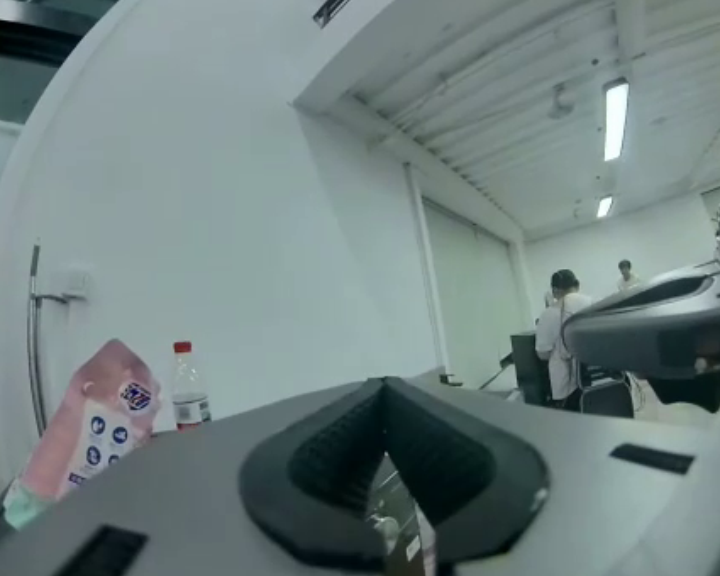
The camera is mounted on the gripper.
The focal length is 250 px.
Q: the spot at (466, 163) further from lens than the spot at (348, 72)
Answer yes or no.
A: Yes.
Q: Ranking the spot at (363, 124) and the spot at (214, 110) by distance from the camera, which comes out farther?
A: The spot at (363, 124).
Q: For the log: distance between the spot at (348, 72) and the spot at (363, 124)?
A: 49.2 cm.
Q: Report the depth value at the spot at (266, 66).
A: 112.9 cm.
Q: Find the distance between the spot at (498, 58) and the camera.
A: 108.1 cm.
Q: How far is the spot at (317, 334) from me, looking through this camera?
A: 116.9 cm.
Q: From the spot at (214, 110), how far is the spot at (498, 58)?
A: 170.1 cm.
